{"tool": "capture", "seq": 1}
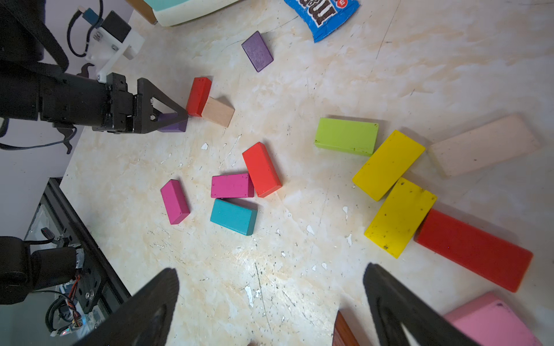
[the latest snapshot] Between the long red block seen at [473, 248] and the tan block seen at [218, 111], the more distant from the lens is the tan block.
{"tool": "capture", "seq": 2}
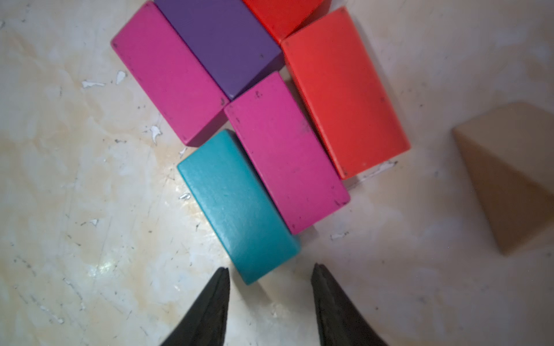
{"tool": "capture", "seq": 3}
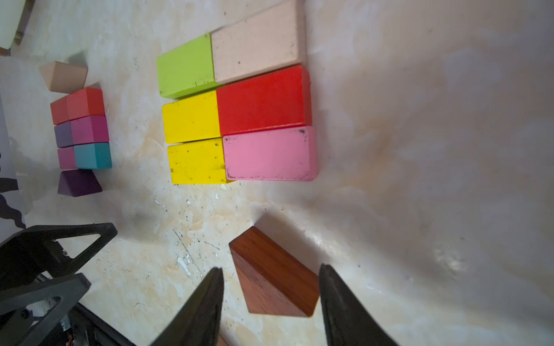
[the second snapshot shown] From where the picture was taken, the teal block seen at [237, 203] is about 8.6 cm away.
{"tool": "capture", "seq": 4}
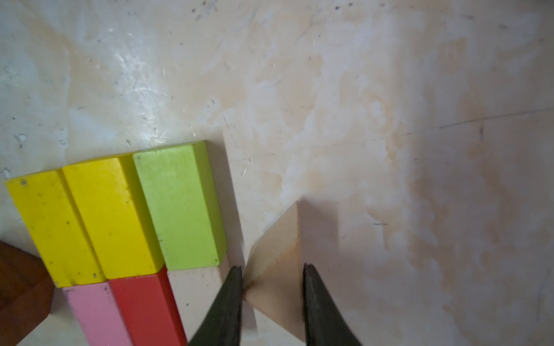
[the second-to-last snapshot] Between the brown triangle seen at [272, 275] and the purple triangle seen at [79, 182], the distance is 28.3 cm.
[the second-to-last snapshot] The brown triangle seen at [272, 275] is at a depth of 11.5 cm.
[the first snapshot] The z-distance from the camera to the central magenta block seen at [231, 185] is 25.8 cm.
